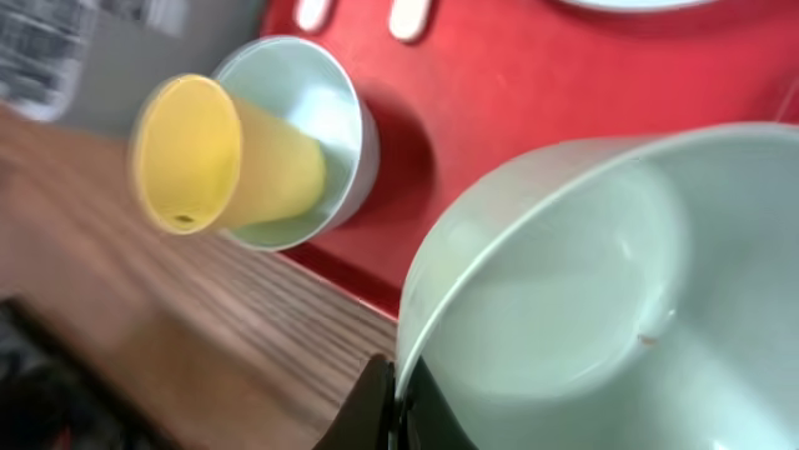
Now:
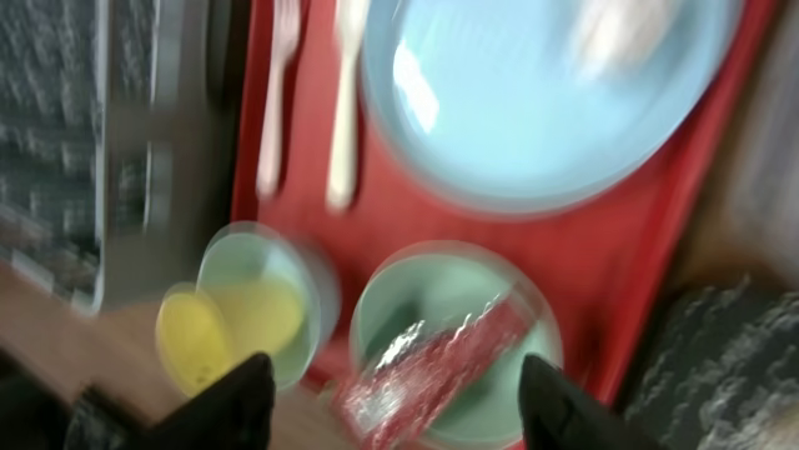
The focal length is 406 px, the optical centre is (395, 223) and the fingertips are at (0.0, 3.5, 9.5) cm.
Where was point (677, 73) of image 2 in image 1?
out of view
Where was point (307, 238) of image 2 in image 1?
[356, 80]
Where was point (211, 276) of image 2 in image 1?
[231, 88]
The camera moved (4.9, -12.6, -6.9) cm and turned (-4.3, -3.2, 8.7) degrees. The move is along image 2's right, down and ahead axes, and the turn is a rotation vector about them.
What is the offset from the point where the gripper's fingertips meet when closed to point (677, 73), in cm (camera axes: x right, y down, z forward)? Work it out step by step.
Match in image 1: out of view, so can't triangulate
Depth by eye ≈ 18.8 cm
Right of the camera ≈ 13.2 cm
Down from the camera ≈ -7.0 cm
Offset = (right, down, depth) − fingertips = (13.2, -7.0, 18.8) − (0.0, 3.5, 9.5) = (13.2, -10.5, 9.3) cm
Would the fingertips close on that exact spot? no
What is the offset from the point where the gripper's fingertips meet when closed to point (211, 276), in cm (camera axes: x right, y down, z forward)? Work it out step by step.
Match in image 1: (231, 88)
Lens distortion: small
With the camera's turn undone = (231, 88) rotated by (4.3, 3.2, -8.7) degrees = (232, 82)
Shift in y = 82 − 276 = -194 px
Pixels from centre = 82 − 223 = -141 px
Depth = (focal length × move down − pixels from centre × move ahead) / shift = (406 × (-12.6) − (-141) × (-6.9)) / (-194) = (-5115.6 − 972.9) / (-194) = -6088.5 / (-194) = 31.4 cm
Right of the camera = (x − centre x) × depth / focal length = (211 − 395) × 31.4 / 406 = -14.2 cm
Down from the camera = (y − centre y) × depth / focal length = (276 − 223) × 31.4 / 406 = 4.1 cm
Offset = (right, down, depth) − fingertips = (-14.2, 4.1, 31.4) − (0.0, 3.5, 9.5) = (-14.2, 0.6, 21.9) cm
Would the fingertips close on that exact spot? no
